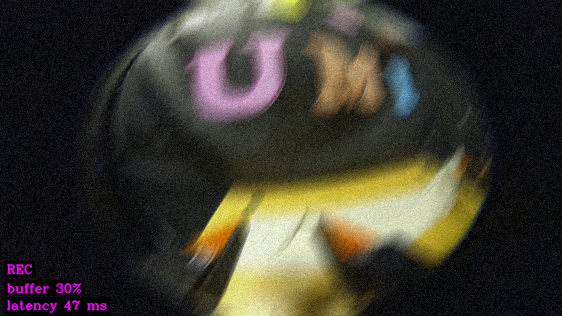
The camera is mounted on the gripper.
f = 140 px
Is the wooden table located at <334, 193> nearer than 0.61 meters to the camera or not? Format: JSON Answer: {"answer": true}
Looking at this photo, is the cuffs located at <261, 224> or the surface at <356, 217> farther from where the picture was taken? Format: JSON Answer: {"answer": "cuffs located at <261, 224>"}
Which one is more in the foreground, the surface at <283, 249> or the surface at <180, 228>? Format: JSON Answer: {"answer": "surface at <283, 249>"}
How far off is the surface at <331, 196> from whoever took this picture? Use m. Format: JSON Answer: {"answer_m": 0.450}
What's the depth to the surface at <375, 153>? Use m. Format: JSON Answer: {"answer_m": 0.505}
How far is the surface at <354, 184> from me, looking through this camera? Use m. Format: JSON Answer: {"answer_m": 0.502}
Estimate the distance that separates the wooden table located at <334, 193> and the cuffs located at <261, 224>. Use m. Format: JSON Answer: {"answer_m": 0.279}
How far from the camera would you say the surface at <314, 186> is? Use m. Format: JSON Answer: {"answer_m": 0.542}
